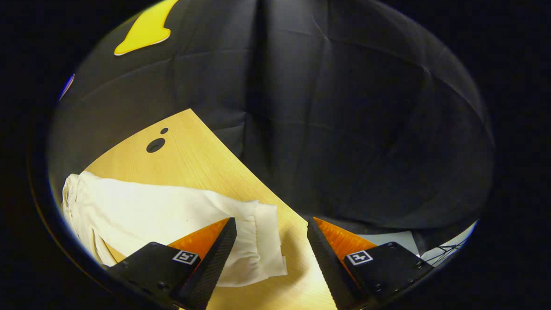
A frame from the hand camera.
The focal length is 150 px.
> How far does the table at 194,146 lie from the point of view of this shot?
The table at 194,146 sits about 25.6 centimeters away.
> What depth would a depth sensor at the camera report for the point at 359,68?
Its depth is about 29.7 centimeters.
> how far past the point at 368,159 is the point at 293,123, depth-wise
Approximately 8.6 centimeters.
> What's the camera depth reading for the point at 337,186?
Around 51.6 centimeters.
> Measure how far the point at 209,117 and the table at 194,146 are from each other.
It comes to 31.8 centimeters.
> Compute the depth of the point at 209,117 in camera coordinates.
Depth: 52.1 centimeters.
